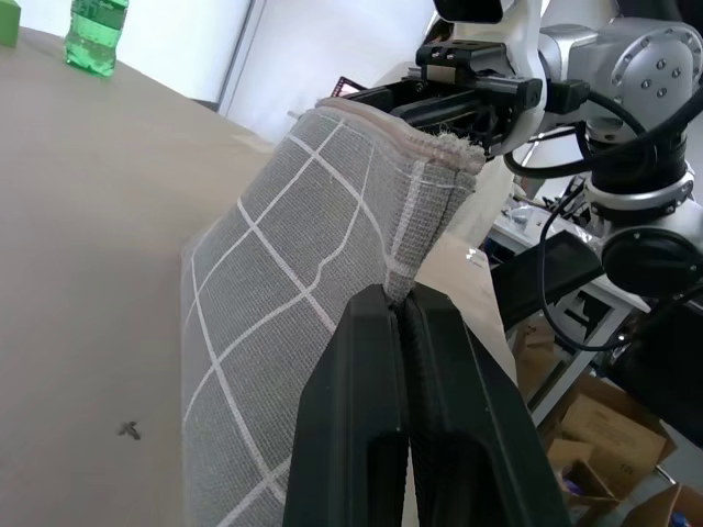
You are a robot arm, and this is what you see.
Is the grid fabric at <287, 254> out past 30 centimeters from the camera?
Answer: No.
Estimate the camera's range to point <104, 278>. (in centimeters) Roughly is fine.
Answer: About 23 centimeters.
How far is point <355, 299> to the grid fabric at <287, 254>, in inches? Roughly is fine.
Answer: About 3 inches.
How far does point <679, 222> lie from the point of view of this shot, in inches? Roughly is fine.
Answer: About 12 inches.
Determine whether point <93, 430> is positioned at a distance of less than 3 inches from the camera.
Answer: No.
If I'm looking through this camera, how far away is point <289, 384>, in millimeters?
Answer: About 116 millimeters.
